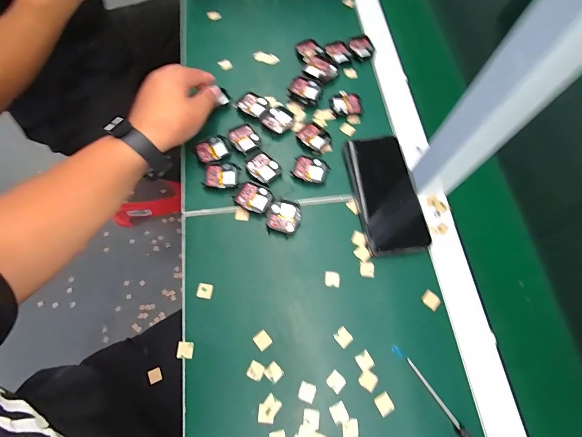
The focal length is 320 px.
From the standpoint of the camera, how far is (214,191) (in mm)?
415

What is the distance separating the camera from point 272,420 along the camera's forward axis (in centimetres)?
32.0

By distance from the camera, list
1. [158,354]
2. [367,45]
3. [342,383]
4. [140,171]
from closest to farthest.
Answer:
[342,383] → [140,171] → [158,354] → [367,45]

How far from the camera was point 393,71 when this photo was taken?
1.679 feet

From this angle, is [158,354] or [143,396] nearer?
[143,396]

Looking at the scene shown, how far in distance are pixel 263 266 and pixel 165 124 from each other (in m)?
0.201

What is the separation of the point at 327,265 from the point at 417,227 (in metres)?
0.243

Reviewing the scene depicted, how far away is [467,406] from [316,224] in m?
0.250

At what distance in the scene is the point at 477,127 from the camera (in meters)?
0.292

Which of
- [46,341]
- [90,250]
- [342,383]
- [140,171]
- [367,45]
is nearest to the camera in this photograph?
[342,383]

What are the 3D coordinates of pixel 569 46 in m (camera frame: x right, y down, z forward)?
(0.184, -0.114, 0.211)

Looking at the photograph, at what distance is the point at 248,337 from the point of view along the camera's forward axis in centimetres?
35.0

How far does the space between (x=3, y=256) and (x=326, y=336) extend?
0.337 metres

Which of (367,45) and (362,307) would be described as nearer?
(362,307)

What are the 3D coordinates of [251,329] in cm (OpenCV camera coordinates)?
(-4.4, 12.4, 35.3)

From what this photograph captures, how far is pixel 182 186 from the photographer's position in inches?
16.20

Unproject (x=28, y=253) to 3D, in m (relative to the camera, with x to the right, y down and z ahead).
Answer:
(-0.266, 0.035, 0.323)

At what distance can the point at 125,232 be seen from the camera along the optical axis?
113.3 cm

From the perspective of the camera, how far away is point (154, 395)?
41.4 centimetres

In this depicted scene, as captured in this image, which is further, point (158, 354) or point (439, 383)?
point (158, 354)

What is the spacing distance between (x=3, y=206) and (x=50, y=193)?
41mm

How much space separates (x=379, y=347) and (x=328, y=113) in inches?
12.68

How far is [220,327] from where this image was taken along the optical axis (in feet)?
1.165
